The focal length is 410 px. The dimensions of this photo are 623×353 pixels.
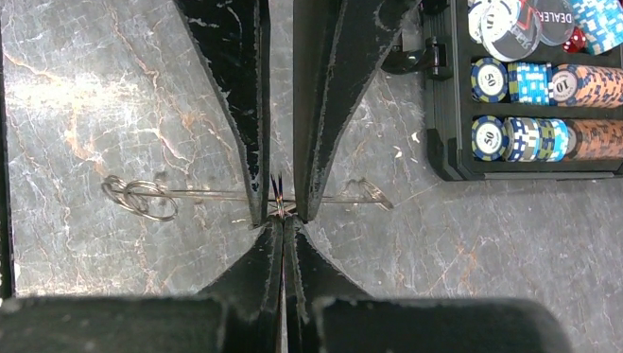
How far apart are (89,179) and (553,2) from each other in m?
0.44

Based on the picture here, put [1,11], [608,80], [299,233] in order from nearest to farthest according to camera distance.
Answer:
[299,233] → [1,11] → [608,80]

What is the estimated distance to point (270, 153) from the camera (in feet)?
1.18

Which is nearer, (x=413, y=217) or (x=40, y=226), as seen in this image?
(x=40, y=226)

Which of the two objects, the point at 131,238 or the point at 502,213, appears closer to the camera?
the point at 131,238

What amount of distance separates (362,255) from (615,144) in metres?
0.26

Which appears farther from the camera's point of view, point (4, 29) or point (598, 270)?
point (598, 270)

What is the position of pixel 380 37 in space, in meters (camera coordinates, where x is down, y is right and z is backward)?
(-0.030, 0.015, -0.090)

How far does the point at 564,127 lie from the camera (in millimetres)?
378

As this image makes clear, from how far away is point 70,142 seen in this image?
0.31m

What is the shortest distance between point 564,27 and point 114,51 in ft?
1.32

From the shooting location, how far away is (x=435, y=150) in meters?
0.38

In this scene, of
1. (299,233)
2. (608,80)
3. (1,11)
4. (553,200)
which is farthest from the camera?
(553,200)

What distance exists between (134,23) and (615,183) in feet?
1.76

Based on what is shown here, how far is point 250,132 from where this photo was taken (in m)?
0.11

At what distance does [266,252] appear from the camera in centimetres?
10.5

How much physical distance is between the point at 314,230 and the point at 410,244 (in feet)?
0.32

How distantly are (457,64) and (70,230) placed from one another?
1.124 feet

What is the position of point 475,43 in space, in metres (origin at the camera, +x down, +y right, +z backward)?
(-0.116, 0.143, -0.364)

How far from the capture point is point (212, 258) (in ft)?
1.11

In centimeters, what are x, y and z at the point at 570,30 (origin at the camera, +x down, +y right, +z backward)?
(-13.6, 24.2, -39.4)

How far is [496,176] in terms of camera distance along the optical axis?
37.0 centimetres

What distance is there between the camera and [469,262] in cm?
41.8
